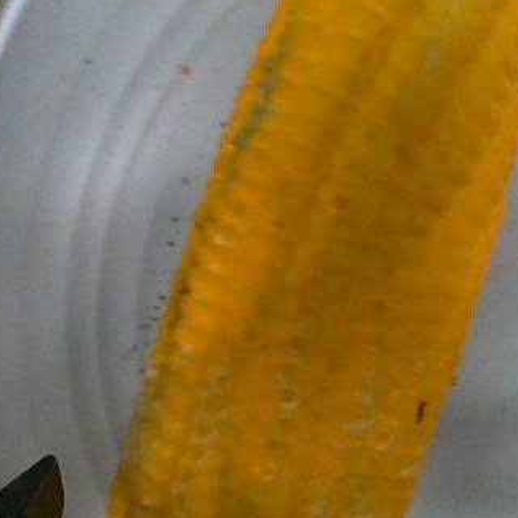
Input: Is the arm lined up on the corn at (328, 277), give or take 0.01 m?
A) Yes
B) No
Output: B
